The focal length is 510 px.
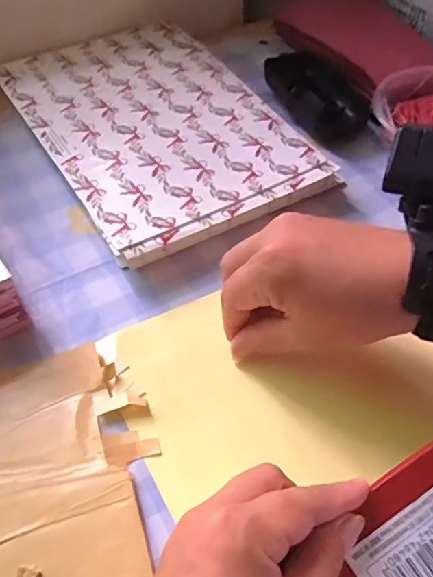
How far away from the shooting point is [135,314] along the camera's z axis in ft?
1.107

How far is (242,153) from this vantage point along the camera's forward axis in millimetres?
399

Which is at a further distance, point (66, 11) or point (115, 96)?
point (66, 11)

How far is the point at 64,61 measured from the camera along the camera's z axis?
48.1 centimetres

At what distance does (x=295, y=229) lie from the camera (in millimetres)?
259

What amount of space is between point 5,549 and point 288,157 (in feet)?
1.049

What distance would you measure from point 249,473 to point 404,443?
0.362 ft

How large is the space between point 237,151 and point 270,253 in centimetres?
17.3

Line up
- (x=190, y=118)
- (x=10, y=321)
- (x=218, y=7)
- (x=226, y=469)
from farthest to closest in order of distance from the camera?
(x=218, y=7), (x=190, y=118), (x=10, y=321), (x=226, y=469)

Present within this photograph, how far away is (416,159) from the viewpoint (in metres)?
0.248

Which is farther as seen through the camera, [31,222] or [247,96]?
[247,96]

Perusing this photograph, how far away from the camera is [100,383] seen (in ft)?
0.973

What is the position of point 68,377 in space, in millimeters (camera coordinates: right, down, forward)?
(-90, 55, 303)

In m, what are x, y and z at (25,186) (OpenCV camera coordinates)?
(-0.153, -0.080, 0.414)

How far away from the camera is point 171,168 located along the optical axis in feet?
1.272

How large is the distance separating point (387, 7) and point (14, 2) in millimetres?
356

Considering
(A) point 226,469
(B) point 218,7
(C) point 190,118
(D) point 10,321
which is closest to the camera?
(A) point 226,469

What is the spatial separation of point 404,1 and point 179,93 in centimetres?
25.1

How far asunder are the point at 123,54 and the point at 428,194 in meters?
0.347

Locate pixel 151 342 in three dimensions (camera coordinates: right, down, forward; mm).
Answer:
(-41, 35, 320)

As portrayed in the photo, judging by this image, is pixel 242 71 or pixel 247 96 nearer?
pixel 247 96

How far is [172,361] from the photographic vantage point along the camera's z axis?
311mm

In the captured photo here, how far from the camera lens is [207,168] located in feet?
1.277
